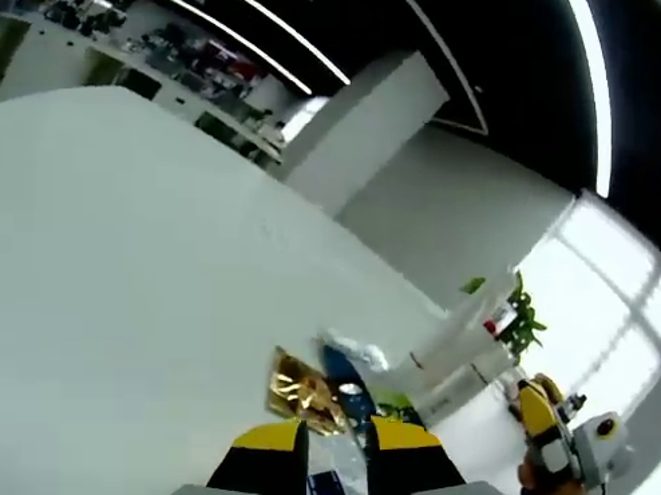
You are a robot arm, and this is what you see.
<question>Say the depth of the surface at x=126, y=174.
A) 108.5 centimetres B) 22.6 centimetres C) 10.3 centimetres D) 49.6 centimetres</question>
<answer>B) 22.6 centimetres</answer>
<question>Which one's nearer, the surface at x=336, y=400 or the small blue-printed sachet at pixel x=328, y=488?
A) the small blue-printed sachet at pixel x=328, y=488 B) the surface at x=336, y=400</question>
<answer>A) the small blue-printed sachet at pixel x=328, y=488</answer>
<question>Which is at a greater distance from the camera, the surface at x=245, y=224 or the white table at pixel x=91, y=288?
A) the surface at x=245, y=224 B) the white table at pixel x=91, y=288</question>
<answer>A) the surface at x=245, y=224</answer>
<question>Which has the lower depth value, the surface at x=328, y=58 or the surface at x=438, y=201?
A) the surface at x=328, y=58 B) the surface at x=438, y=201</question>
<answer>B) the surface at x=438, y=201</answer>
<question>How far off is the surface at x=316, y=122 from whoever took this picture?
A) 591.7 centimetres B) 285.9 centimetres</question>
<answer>B) 285.9 centimetres</answer>
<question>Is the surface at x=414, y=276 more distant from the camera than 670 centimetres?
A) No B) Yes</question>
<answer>A) No</answer>
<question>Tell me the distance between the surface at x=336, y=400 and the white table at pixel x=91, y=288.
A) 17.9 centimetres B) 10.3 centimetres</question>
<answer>A) 17.9 centimetres</answer>
